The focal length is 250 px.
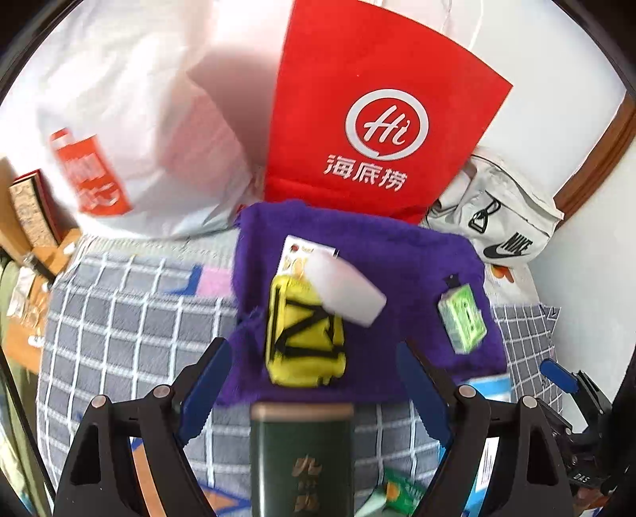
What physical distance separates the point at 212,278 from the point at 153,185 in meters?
0.123

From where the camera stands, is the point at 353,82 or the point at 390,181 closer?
the point at 353,82

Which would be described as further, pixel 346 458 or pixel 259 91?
pixel 259 91

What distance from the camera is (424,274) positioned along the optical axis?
1.053 ft

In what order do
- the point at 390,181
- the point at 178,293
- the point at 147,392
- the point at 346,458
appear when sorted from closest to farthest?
1. the point at 346,458
2. the point at 147,392
3. the point at 178,293
4. the point at 390,181

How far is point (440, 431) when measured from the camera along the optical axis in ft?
0.199

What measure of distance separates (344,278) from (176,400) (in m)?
0.150

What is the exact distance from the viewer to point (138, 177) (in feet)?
0.467

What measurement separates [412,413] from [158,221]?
0.341 meters

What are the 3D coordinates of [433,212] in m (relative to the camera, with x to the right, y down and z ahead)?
(0.199, -0.106, 0.365)

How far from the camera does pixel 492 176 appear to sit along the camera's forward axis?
0.261 meters

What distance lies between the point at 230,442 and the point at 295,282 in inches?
6.66

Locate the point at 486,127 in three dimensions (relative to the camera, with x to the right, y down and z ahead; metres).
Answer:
(0.190, -0.164, 0.181)

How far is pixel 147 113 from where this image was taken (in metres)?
0.104

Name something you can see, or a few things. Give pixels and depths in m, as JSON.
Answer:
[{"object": "checked bedcover", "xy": [131, 318], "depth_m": 0.204}]

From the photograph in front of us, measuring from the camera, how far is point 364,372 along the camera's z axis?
23.5cm

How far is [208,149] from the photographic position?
18.6cm

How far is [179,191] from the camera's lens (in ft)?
0.609
